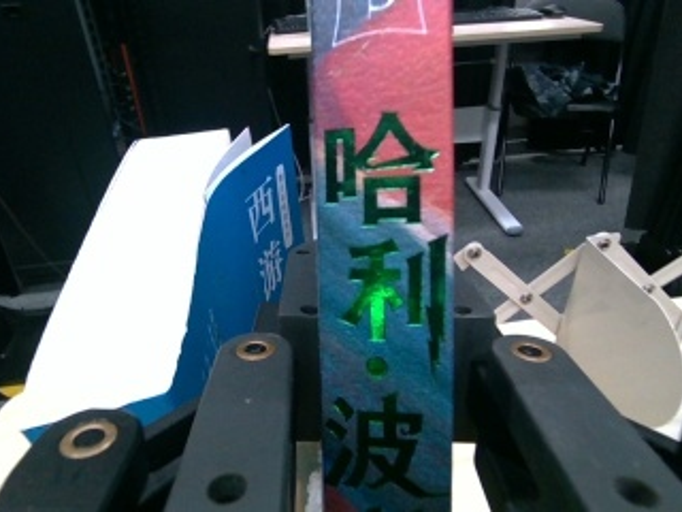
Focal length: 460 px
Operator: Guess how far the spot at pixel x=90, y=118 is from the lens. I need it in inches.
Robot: 52.0
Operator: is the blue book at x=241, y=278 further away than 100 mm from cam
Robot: Yes
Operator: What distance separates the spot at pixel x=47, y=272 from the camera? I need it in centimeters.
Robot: 150.5
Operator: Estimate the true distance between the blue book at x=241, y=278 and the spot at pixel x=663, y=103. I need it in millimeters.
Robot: 1528
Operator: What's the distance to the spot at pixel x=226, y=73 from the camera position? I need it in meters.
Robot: 1.613
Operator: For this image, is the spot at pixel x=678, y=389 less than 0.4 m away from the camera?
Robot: Yes
